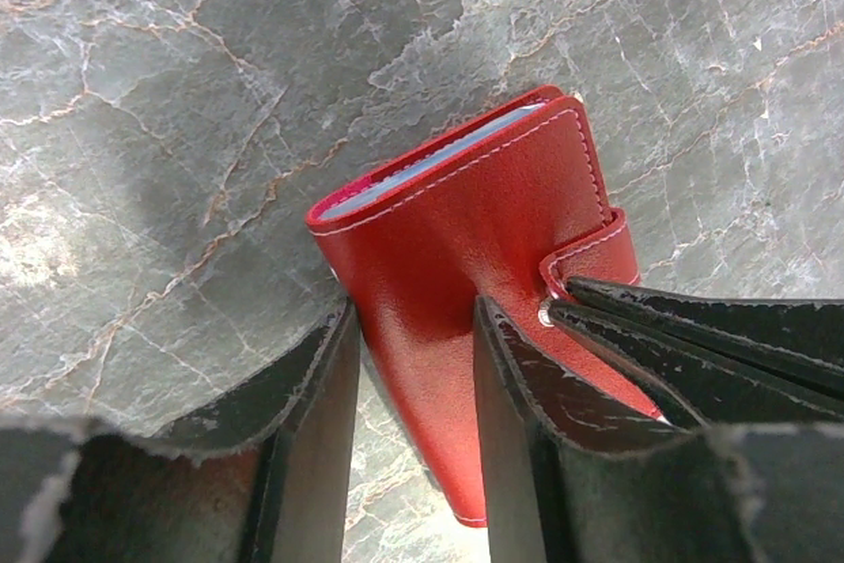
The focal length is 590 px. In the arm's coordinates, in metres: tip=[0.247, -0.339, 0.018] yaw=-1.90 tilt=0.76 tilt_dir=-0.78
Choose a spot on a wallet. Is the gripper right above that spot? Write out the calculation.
Wallet: at (483, 216)
Spot straight below the gripper: (414, 312)
Gap right in the image ≈ 0.013 m
Gap up in the image ≈ 0.026 m
Image right, in the arm's axes = (cos(yaw), sin(yaw)) = (cos(-1.90), sin(-1.90)) = (-0.323, -0.946)
Image up, in the arm's axes = (-sin(yaw), cos(yaw)) = (0.946, -0.323)
Move = gap right · image right + gap up · image up = 0.013 · (-0.323, -0.946) + 0.026 · (0.946, -0.323) = (0.020, -0.021) m
Goal = tip + move = (0.247, -0.339) + (0.020, -0.021) = (0.267, -0.360) m
Distance to move = √(0.020² + (-0.021)²) = 0.029 m
Lined up (within 0.02 m)? 0.029 ≥ 0.02, so no
